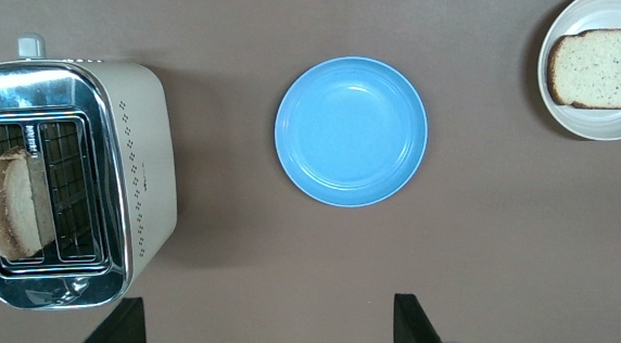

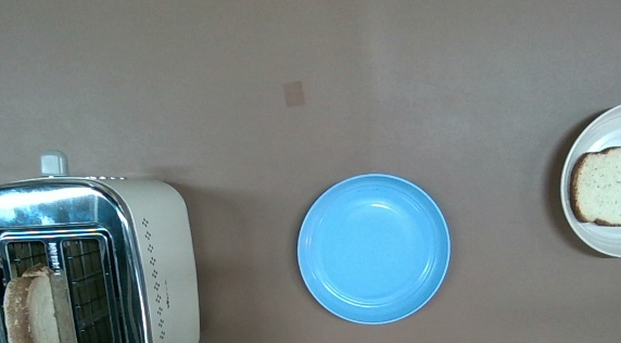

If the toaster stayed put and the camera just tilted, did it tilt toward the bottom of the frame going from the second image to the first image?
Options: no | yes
yes
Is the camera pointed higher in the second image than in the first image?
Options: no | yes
yes
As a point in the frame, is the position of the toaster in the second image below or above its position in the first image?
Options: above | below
below
